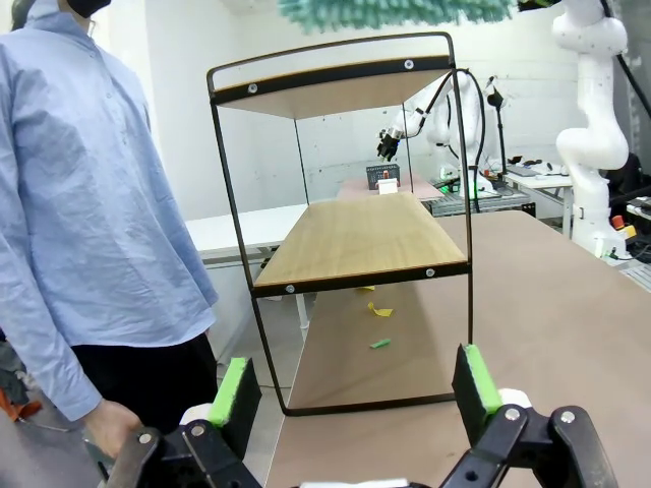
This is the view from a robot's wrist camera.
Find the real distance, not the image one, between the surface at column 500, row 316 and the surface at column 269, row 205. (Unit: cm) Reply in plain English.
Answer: Measured in 3D, the distance from the surface at column 500, row 316 to the surface at column 269, row 205 is 334 centimetres.
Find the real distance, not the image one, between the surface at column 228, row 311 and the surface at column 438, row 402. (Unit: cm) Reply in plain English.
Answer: Measured in 3D, the distance from the surface at column 228, row 311 to the surface at column 438, row 402 is 198 centimetres.
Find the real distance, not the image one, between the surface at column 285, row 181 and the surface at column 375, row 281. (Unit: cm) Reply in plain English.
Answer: Measured in 3D, the distance from the surface at column 285, row 181 to the surface at column 375, row 281 is 340 centimetres.
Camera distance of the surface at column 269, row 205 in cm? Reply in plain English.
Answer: The surface at column 269, row 205 sits 369 centimetres from the camera.
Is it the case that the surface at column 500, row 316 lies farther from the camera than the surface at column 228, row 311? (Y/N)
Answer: N
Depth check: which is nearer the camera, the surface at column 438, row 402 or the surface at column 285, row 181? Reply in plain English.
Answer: In the comparison between the surface at column 438, row 402 and the surface at column 285, row 181, the closer to the camera is the surface at column 438, row 402.
